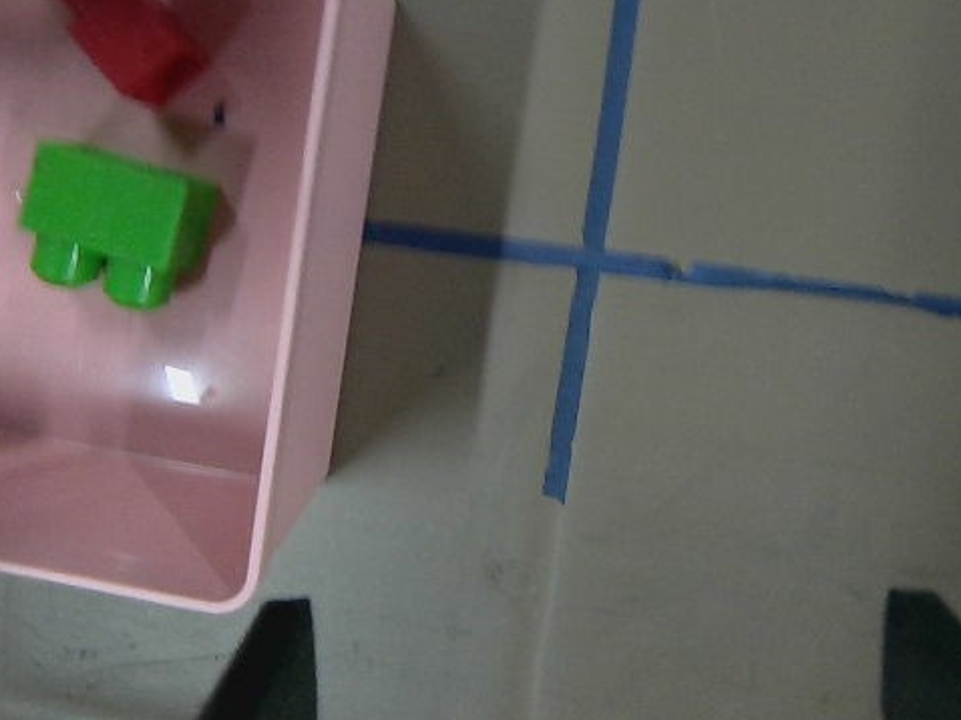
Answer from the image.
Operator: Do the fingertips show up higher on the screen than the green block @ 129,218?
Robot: No.
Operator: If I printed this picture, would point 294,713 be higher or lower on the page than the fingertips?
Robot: Point 294,713 is lower in the picture.
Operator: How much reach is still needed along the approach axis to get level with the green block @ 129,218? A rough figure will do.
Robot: That'd be 0.22 m.
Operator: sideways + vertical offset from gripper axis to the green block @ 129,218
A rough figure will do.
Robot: It's 0.17 m to the left and 0.06 m up in the gripper's frame.
